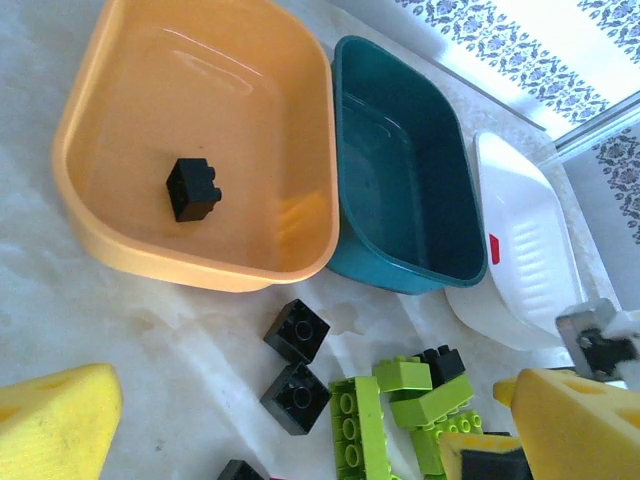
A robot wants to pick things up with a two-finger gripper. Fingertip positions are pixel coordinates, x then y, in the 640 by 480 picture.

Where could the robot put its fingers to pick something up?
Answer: [[182, 155], [197, 244]]

